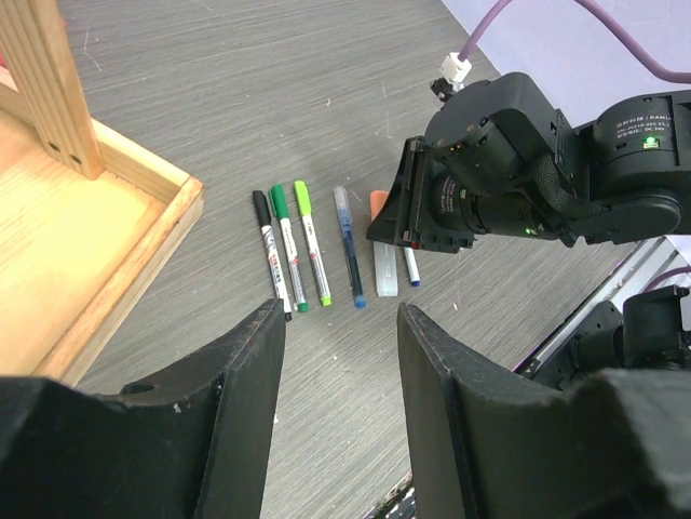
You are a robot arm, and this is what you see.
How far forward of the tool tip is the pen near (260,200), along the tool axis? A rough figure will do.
25cm from the fingertips.

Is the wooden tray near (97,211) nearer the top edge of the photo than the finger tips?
Yes.

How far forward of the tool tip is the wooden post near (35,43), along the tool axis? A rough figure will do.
19cm from the fingertips.

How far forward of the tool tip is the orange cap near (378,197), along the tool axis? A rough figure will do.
27cm from the fingertips.

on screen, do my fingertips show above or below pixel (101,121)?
The fingertips appear below pixel (101,121) in the camera image.

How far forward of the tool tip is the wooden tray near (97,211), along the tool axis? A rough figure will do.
20cm from the fingertips.

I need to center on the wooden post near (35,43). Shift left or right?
Hmm, left.

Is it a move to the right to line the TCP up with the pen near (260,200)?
No

